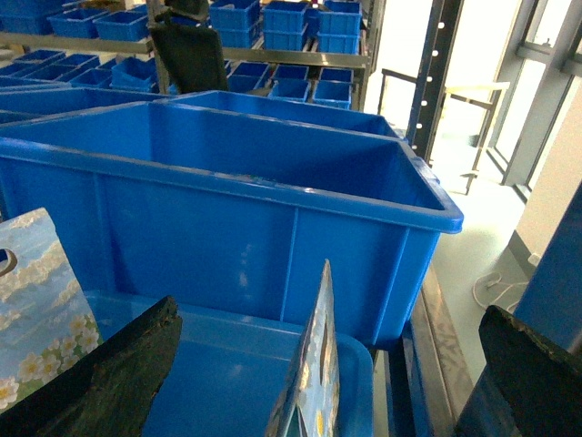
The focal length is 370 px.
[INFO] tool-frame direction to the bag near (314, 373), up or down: down
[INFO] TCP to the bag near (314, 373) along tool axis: 45 millimeters
